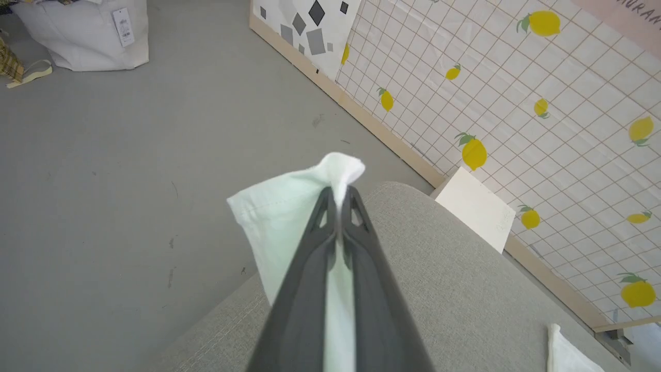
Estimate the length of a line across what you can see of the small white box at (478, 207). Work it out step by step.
Real size ~ 22.9 cm
Opposite edges: (445, 181), (508, 232)
Size in the image = sqrt((508 - 445)**2 + (232 - 181)**2) = 81 px
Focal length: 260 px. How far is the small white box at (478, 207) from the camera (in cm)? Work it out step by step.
Depth = focal length * real size / size in the image = 260 * 22.9 / 81 = 73.5 cm
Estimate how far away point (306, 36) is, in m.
1.04
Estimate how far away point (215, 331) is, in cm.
23.7
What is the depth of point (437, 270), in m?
0.34
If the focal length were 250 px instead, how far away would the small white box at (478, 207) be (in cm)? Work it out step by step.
Depth = focal length * real size / size in the image = 250 * 22.9 / 81 = 70.7 cm
